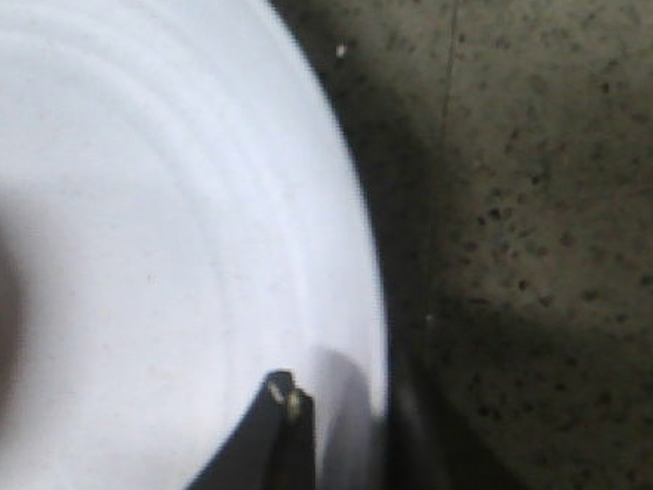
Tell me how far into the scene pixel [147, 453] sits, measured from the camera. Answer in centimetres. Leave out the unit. 14.3
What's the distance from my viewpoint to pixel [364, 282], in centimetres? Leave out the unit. 11.8
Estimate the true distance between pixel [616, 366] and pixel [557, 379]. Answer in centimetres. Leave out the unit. 1.0
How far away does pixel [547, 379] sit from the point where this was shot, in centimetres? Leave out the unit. 13.4
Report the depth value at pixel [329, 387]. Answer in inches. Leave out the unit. 4.8
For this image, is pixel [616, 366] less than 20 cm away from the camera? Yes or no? yes
